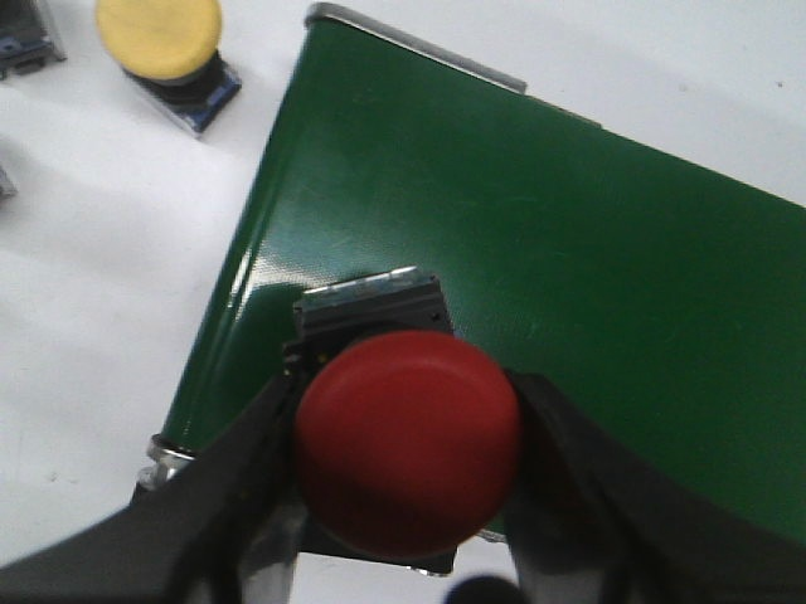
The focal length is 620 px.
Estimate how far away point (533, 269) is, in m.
0.219
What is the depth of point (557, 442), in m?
0.092
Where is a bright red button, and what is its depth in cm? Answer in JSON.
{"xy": [407, 430], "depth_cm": 10.0}
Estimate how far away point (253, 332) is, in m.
0.200
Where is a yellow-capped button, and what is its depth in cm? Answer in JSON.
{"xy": [164, 40], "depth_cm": 19.5}
